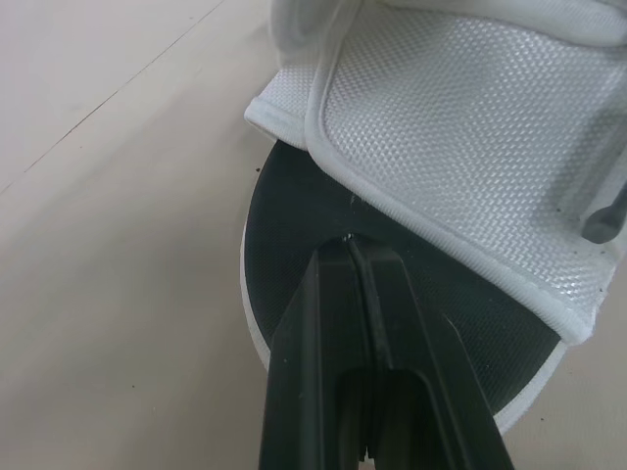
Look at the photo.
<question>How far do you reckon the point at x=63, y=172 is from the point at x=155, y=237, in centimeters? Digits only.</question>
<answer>5.9</answer>
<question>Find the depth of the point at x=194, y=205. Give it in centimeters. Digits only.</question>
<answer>13.9</answer>
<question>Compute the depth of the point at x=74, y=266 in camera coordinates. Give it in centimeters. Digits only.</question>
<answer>13.0</answer>
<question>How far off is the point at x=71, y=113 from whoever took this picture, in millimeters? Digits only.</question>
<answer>171</answer>
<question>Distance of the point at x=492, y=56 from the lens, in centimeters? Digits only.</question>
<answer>8.9</answer>
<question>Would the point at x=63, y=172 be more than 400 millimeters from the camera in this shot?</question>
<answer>Nope.</answer>
